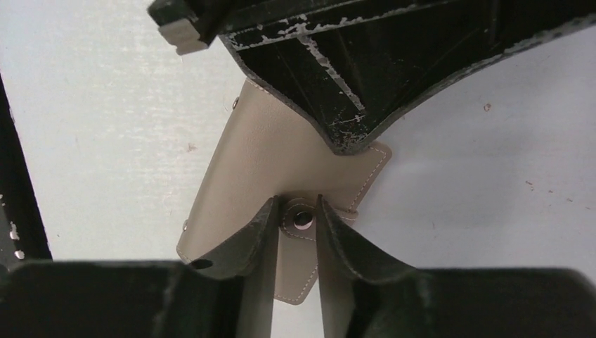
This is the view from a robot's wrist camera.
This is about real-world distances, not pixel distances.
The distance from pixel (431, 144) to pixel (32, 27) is 20.7 centimeters.
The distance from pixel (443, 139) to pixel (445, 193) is 3.3 centimeters.
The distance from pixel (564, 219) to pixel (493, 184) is 5.8 centimeters.
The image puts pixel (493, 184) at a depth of 17.8 centimeters.
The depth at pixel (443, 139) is 16.8 centimeters.
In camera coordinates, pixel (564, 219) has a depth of 18.9 centimeters.
